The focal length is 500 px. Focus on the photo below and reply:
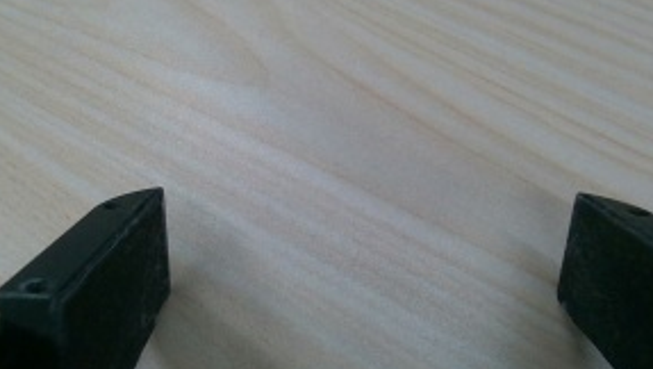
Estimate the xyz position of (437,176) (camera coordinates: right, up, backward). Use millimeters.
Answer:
(26, 2, -118)

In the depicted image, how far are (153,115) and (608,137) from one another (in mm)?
114

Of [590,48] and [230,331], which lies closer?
[230,331]

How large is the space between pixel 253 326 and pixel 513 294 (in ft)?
0.18

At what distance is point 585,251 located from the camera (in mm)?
84

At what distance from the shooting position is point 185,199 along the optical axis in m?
0.11

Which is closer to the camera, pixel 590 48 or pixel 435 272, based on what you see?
pixel 435 272

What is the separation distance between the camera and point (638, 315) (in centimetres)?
7.4

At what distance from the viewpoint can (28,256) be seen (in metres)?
0.11

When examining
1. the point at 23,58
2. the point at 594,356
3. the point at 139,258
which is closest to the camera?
the point at 139,258

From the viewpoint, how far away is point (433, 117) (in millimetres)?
126

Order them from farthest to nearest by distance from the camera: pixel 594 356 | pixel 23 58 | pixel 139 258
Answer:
pixel 23 58 → pixel 594 356 → pixel 139 258

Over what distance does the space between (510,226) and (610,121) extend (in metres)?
0.04

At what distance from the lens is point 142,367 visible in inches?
3.77

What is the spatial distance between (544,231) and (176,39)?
0.350 ft

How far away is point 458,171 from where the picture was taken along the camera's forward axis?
0.389 feet

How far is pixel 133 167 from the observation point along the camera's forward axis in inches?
4.59

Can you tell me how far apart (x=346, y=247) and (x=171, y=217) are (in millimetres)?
40

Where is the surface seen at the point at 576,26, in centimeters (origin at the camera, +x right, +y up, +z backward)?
(7.2, 4.5, -14.2)

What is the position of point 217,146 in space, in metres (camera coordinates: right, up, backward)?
(-0.027, 0.009, -0.120)

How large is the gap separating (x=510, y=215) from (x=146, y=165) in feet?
0.28

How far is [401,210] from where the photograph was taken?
0.11 metres

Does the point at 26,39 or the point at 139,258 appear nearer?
the point at 139,258
